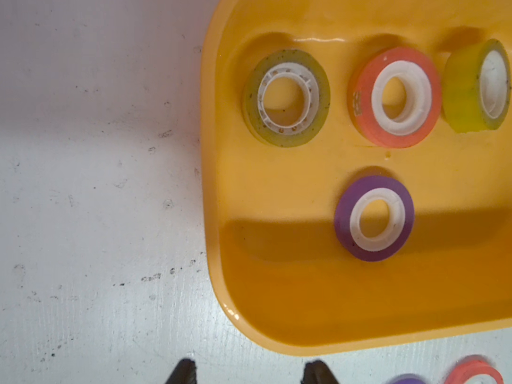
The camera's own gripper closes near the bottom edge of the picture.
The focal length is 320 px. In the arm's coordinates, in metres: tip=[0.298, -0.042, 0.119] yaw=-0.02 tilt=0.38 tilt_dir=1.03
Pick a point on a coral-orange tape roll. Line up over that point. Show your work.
Coral-orange tape roll: at (397, 98)
Where the gripper would land: (227, 305)
Offset right in the picture ≈ 0.115 m
Offset up in the picture ≈ 0.094 m
Picture right, in the arm's axes = (cos(yaw), sin(yaw)) = (cos(-0.02), sin(-0.02)) = (1.000, -0.020)
Picture up, in the arm's axes = (-sin(yaw), cos(yaw)) = (0.020, 1.000)
Move = offset right * picture right + offset up * picture up = 0.115 * (1.000, -0.020) + 0.094 * (0.020, 1.000) = (0.117, 0.092) m
Target = tip + move = (0.298, -0.042) + (0.117, 0.092) = (0.415, 0.050) m
Distance to move = sqrt(0.117^2 + 0.092^2) = 0.149 m
Lined up already (within 0.02 m)? 0.149 >= 0.02, so no
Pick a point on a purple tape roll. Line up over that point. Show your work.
Purple tape roll: at (374, 217)
Where the gripper would land: (227, 305)
Offset right in the picture ≈ 0.108 m
Offset up in the picture ≈ 0.022 m
Picture right, in the arm's axes = (cos(yaw), sin(yaw)) = (cos(-0.02), sin(-0.02)) = (1.000, -0.020)
Picture up, in the arm's axes = (-sin(yaw), cos(yaw)) = (0.020, 1.000)
Move = offset right * picture right + offset up * picture up = 0.108 * (1.000, -0.020) + 0.022 * (0.020, 1.000) = (0.108, 0.020) m
Target = tip + move = (0.298, -0.042) + (0.108, 0.020) = (0.406, -0.022) m
Distance to move = sqrt(0.108^2 + 0.020^2) = 0.110 m
Lined up already (within 0.02 m)? 0.110 >= 0.02, so no
